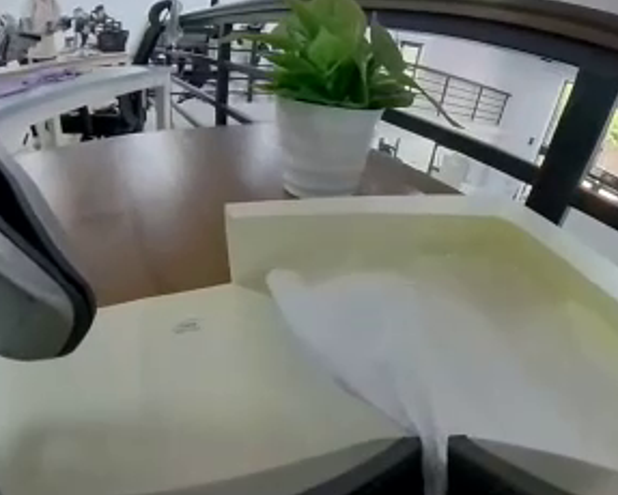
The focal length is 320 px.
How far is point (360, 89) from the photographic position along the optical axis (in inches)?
10.96

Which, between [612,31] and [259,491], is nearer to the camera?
[259,491]

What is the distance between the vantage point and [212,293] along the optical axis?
212 millimetres

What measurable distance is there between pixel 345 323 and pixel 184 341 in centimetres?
8.7

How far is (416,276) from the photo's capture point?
198 millimetres

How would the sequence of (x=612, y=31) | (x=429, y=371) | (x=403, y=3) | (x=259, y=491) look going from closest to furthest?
(x=259, y=491), (x=429, y=371), (x=612, y=31), (x=403, y=3)

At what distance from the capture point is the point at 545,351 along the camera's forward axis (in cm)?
14.2

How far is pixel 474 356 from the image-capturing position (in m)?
0.148

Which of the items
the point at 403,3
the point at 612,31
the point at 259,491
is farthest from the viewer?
the point at 403,3

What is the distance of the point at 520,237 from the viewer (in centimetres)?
19.4

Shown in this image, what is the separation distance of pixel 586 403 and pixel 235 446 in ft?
0.572

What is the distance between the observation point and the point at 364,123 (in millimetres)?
290

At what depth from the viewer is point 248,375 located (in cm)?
16.2

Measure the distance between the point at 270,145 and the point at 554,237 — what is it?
1.377 ft

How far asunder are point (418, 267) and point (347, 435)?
11.5 cm

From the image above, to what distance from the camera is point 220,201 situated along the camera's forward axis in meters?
0.333

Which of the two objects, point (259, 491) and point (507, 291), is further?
point (507, 291)

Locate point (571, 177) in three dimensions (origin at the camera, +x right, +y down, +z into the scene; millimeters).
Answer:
(326, -102, 325)

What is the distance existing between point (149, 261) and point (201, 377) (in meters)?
0.121

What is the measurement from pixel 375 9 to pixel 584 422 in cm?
70.0

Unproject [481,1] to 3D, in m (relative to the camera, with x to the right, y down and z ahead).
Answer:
(0.216, -0.368, 0.371)

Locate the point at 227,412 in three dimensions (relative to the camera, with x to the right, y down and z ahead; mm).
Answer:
(-40, 71, 141)

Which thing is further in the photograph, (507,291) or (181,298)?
(181,298)
